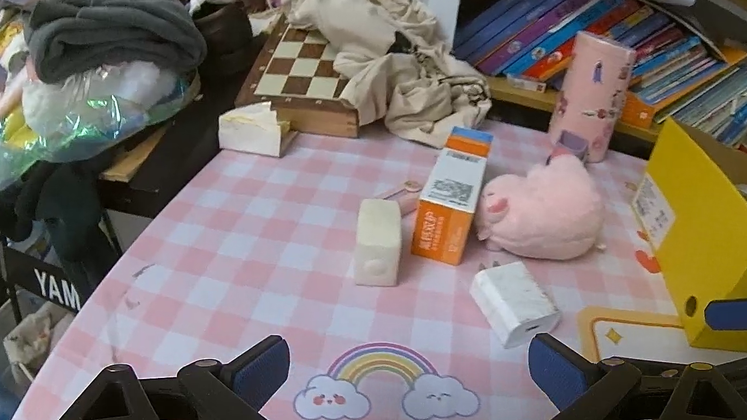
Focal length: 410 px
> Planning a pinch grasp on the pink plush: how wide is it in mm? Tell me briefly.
Close to 69 mm.
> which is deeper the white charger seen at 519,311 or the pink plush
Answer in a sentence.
The pink plush, it's more distant.
